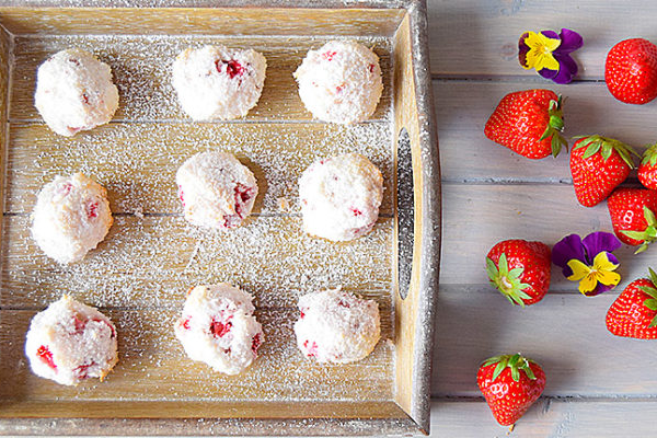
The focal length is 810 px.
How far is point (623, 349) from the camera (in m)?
0.450
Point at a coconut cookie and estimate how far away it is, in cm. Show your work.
Location: (218, 81)
Opposite edges: (173, 85), (265, 78)
Size in the image = sqrt((265 - 173)^2 + (85 - 78)^2) = 92 px
Physical size ≈ 4.7 cm
Depth = focal length * physical size / size in the image = 810 * 4.7 / 92 = 41.4 cm
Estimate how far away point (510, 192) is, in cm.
44.8
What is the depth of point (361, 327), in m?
0.412
